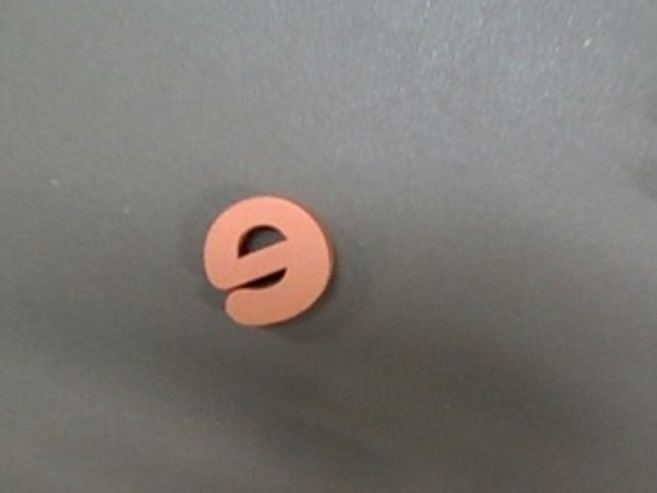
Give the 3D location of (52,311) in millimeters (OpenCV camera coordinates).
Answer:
(-58, 14, 191)

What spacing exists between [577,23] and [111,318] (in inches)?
4.48

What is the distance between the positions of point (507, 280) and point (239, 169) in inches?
2.36

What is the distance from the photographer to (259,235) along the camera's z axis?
7.20 inches

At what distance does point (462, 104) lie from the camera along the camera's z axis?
0.18 meters

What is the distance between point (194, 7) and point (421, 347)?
3.26 inches

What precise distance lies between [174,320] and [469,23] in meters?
0.09

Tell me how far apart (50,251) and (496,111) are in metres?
0.10

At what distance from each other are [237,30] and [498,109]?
0.06 meters

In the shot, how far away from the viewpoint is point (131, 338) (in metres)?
0.19

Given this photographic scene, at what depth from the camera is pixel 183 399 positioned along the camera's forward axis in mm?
190

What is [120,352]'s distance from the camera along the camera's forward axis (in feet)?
0.62

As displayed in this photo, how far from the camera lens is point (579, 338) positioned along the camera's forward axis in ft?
0.59

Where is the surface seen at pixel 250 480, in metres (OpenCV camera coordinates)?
(-0.017, 0.051, 0.191)

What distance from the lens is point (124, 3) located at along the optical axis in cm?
18.3

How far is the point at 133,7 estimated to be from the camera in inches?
7.19

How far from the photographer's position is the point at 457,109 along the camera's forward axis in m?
0.18

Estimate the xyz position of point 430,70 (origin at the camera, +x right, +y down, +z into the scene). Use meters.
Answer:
(0.021, -0.035, 0.178)
